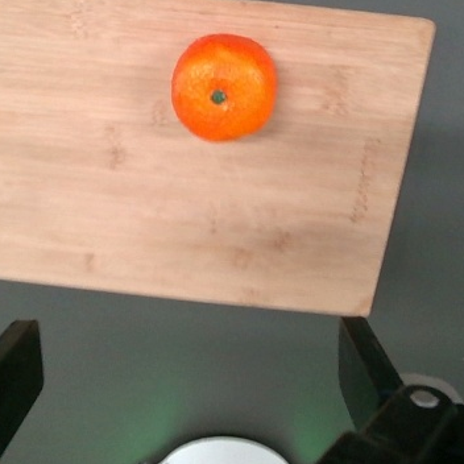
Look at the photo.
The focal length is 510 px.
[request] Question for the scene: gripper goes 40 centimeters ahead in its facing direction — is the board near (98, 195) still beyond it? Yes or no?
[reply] no
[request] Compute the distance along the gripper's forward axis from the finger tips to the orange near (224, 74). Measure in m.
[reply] 0.149 meters
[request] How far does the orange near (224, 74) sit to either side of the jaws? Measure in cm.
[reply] right: 1.0 centimeters
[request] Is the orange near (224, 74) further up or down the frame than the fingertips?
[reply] up
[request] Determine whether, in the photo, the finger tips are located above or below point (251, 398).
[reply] above
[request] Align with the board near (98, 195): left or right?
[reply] left
